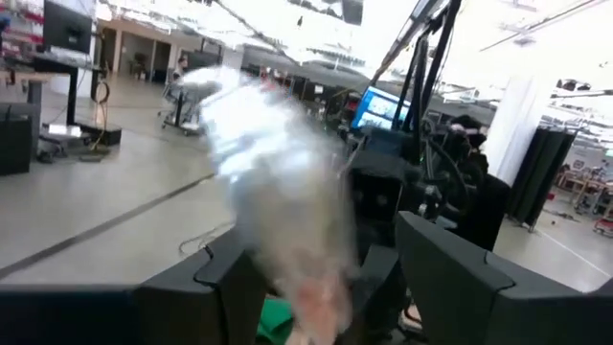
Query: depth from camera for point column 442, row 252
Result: It's roughly 75 millimetres from the lens.
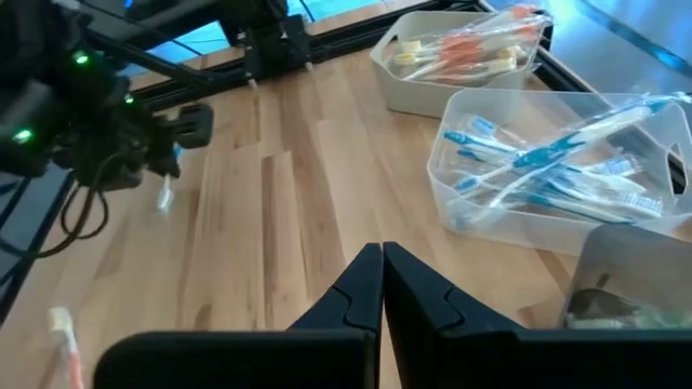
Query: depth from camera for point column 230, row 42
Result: It's roughly 754 millimetres from the lens.
